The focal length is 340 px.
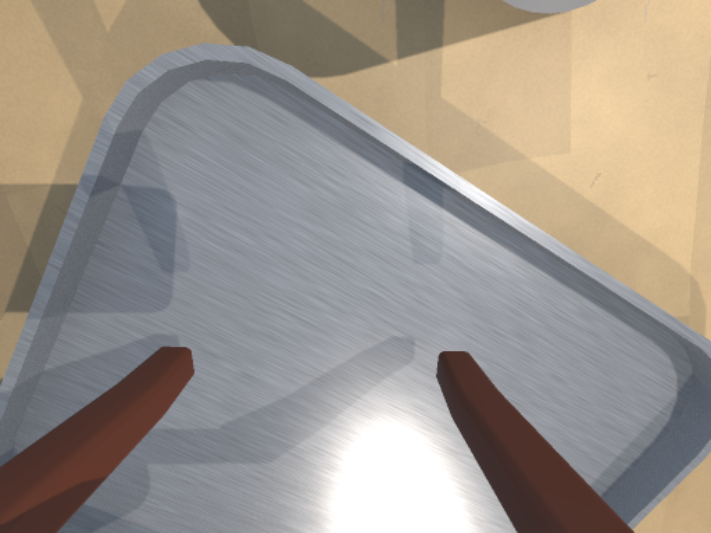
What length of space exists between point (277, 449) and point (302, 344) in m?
0.048

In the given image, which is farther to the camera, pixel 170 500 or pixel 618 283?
pixel 170 500

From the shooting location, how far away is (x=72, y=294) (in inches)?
4.58

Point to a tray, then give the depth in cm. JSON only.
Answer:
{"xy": [329, 321], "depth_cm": 12.4}

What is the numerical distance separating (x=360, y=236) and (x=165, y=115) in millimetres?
70

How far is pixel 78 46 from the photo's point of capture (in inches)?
3.95

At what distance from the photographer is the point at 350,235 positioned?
116mm

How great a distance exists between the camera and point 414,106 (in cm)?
10.8

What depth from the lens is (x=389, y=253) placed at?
11.8 cm

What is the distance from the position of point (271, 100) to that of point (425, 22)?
0.169 feet

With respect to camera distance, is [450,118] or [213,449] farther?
[213,449]

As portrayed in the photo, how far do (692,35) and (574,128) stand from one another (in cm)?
4.2

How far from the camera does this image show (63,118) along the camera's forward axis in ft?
0.346

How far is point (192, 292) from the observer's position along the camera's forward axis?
0.390 ft

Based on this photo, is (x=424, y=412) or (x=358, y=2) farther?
(x=424, y=412)

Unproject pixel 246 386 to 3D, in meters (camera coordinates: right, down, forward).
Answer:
(-0.041, 0.046, 0.130)

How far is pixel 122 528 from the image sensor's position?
14.6 cm

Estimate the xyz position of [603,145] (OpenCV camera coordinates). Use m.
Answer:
(0.082, -0.040, 0.114)
